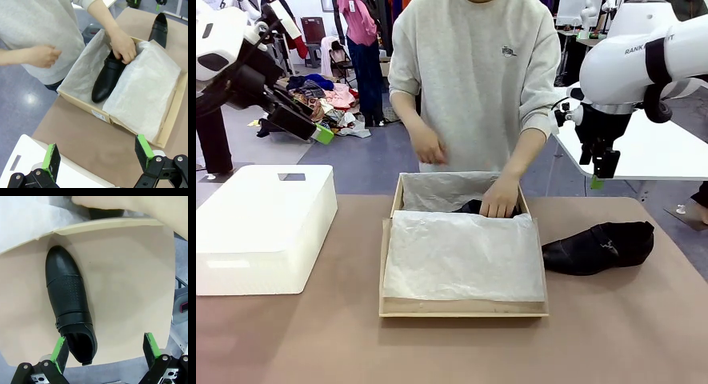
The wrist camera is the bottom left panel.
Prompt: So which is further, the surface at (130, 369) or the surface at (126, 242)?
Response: the surface at (130, 369)

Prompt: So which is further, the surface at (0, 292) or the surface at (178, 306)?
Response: the surface at (178, 306)

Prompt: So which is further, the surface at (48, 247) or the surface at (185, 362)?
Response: the surface at (48, 247)

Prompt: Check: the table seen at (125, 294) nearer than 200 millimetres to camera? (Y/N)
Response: N

